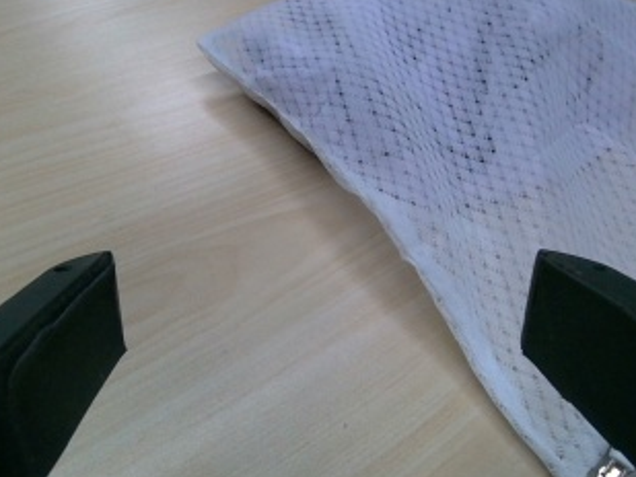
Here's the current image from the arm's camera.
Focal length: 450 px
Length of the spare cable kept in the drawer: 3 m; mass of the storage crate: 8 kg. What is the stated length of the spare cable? 3 m
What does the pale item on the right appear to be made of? It appears to be made of a woven mesh fabric.
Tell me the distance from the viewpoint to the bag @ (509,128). Somewhere near 25.9 centimeters.
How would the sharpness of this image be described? Somewhat soft and grainy
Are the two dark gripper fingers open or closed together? Open, with a wide gap
